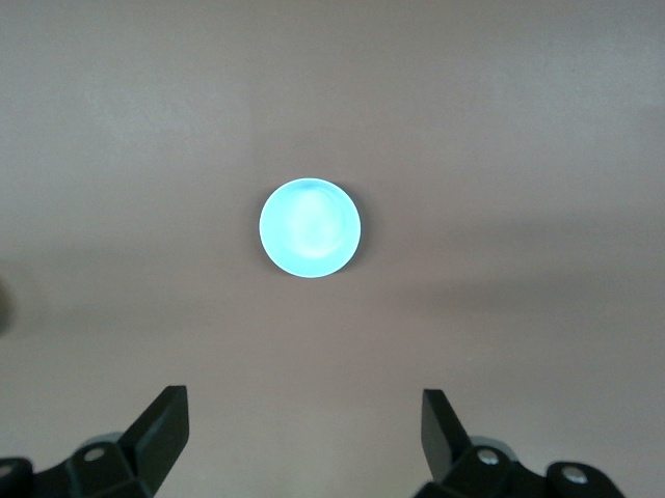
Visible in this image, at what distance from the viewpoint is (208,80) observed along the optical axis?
1.567 feet

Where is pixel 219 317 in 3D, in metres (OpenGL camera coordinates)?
(-0.158, -0.093, -0.551)

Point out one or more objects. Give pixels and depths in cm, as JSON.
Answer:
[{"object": "blue bowl", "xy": [309, 228], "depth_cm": 51.9}]

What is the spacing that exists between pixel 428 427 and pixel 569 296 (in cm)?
48.3

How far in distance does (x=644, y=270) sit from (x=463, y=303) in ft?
0.782

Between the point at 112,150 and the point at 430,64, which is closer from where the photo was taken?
the point at 430,64

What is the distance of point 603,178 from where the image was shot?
495 millimetres

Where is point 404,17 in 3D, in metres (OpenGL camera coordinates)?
(0.080, 0.268, -0.457)

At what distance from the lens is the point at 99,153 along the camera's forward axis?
501 millimetres

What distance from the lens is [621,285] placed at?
52.8 centimetres

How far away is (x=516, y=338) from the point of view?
54.9 cm

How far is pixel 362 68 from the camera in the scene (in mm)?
471

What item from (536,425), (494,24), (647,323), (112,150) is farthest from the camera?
(536,425)

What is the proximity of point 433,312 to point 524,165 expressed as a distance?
0.220 m

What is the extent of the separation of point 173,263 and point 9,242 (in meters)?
0.219

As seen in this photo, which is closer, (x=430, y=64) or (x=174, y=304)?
(x=430, y=64)

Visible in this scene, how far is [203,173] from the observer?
505 millimetres

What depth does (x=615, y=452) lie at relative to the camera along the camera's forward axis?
1.936 ft
